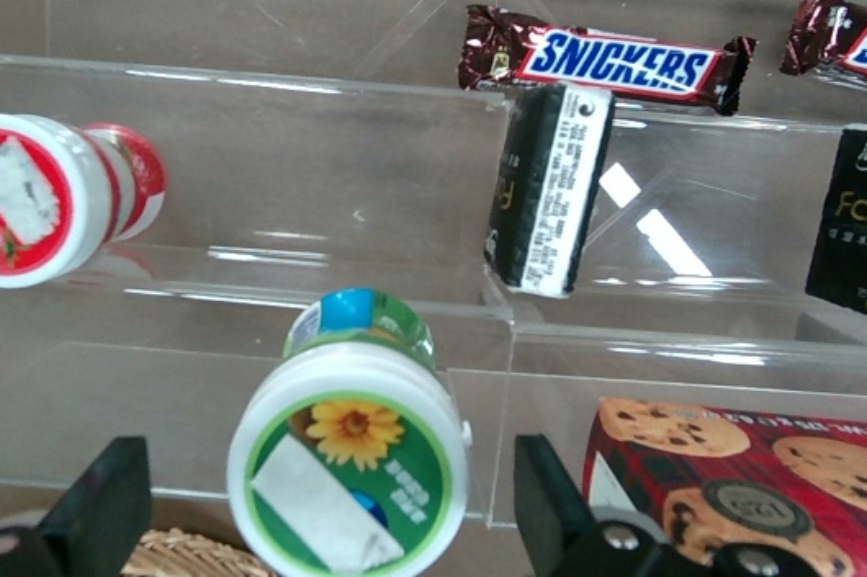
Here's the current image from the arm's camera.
Query: Say which is nearer to the lens: the small black carton near (553,188) or the cookie box near (735,483).
Result: cookie box
Query: Across, is the small black carton near (553,188) bigger than 9cm? (yes/no)
Result: no
Query: real length of the small black carton near (553,188), in cm? No need to be exact.
Result: 7
Query: Now determine: the red-lidded bottle near (23,196) or the gum near (350,483), which is farther from the camera?
Result: red-lidded bottle
